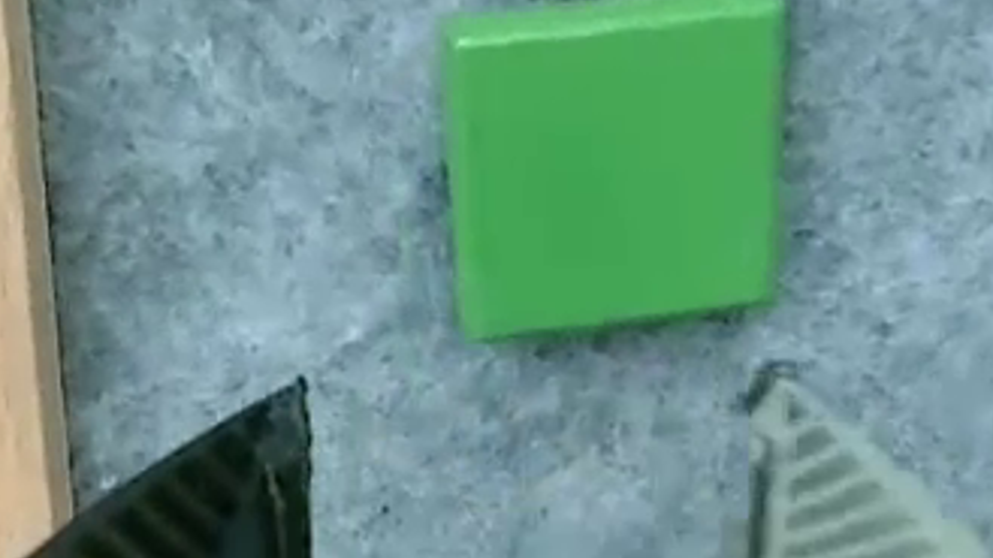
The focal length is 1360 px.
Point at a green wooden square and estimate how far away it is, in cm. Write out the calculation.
Location: (614, 125)
Endpoints: (452, 176), (776, 143)
Span in the image = sqrt((776 - 452)^2 + (176 - 143)^2) = 326 px
Actual span ≈ 3.5 cm
Depth = focal length * actual span / span in the image = 1360 * 3.5 / 326 = 14.6 cm
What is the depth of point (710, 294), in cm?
15.1
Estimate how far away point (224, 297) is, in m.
0.16
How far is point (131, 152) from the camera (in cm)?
15.7
